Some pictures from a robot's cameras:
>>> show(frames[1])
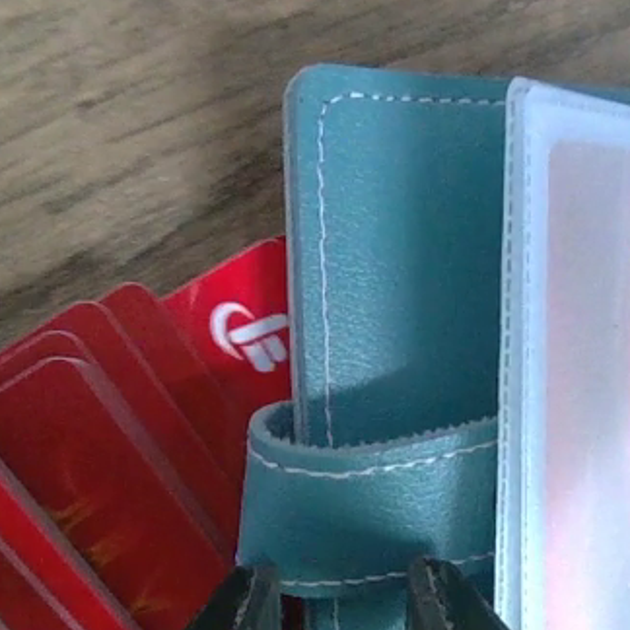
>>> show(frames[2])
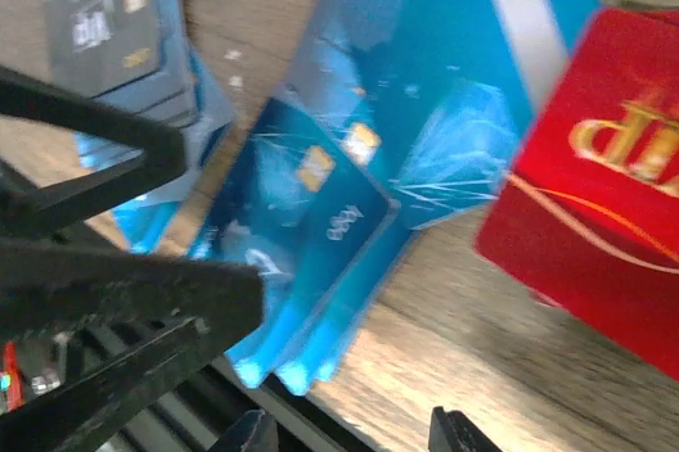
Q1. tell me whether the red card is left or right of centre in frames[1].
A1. Left.

